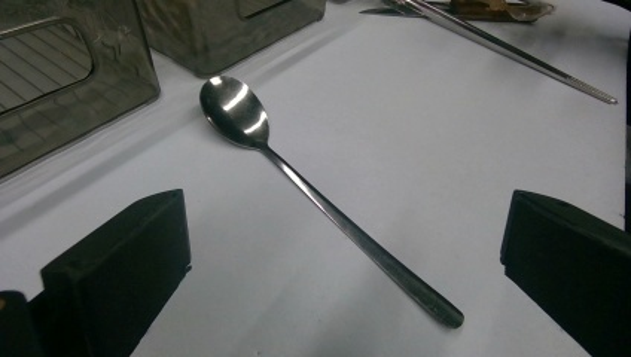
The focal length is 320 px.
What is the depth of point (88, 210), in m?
0.155
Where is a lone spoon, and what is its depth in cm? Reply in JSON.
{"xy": [298, 179], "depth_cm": 18.2}
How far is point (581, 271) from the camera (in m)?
0.065
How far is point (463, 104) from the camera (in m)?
0.248
